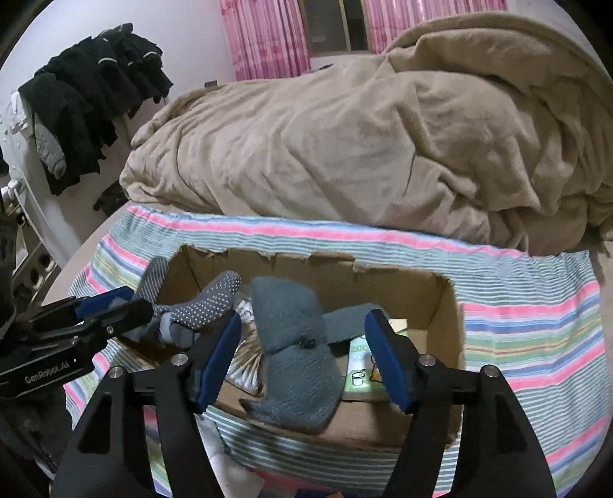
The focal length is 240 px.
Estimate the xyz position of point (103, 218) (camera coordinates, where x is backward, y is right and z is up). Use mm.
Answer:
(-1275, -1480, 246)

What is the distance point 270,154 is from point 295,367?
0.284 meters

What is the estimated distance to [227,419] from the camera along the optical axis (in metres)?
0.149

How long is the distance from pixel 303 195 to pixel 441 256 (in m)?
0.187

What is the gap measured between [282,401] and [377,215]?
0.214 meters

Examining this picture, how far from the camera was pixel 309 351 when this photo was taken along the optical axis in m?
0.133

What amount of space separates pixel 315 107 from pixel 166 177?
343 millimetres

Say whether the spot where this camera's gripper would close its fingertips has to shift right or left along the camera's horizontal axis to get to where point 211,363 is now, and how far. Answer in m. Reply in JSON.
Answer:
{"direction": "left", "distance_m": 0.034}

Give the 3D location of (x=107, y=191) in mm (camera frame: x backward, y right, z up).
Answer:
(-1220, -1394, 428)

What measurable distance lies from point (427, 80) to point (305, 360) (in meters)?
0.339

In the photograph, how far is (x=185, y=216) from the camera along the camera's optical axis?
353mm

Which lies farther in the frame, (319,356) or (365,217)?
(365,217)

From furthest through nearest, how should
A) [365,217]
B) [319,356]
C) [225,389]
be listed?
[365,217], [225,389], [319,356]

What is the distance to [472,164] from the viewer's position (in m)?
0.206

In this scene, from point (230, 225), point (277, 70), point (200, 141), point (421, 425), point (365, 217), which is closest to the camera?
point (421, 425)

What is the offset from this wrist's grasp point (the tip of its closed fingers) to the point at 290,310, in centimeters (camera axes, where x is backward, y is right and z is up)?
(-1.4, -0.8, 0.0)

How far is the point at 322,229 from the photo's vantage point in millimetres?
278

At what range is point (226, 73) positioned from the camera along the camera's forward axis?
2.072 metres

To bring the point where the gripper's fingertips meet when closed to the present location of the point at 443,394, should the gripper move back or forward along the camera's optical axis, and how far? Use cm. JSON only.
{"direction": "back", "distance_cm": 7.5}

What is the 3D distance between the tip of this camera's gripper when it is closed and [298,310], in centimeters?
1.5

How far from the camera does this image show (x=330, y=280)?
0.186 metres

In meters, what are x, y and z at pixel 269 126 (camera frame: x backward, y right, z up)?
(-0.348, -0.055, 0.205)

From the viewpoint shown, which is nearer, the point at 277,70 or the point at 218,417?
the point at 218,417

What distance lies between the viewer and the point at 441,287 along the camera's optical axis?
0.153 m

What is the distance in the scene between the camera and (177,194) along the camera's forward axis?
427 millimetres

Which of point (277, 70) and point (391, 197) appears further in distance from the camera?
point (277, 70)

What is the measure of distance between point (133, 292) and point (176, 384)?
0.155m
